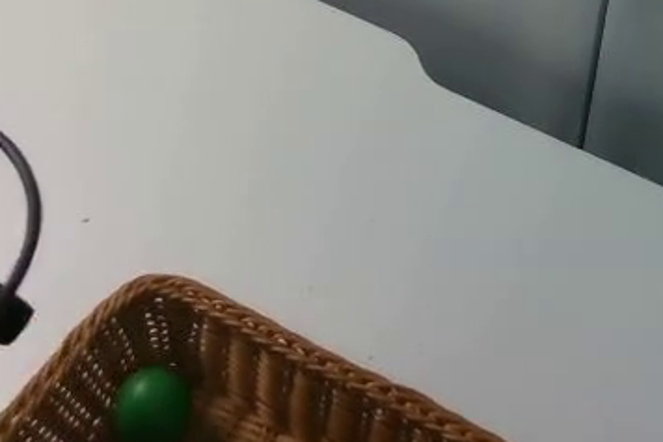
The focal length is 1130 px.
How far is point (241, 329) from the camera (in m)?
0.654
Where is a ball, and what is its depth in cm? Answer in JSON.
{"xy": [151, 416], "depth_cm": 66.1}
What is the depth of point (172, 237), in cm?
77.5
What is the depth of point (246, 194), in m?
0.802
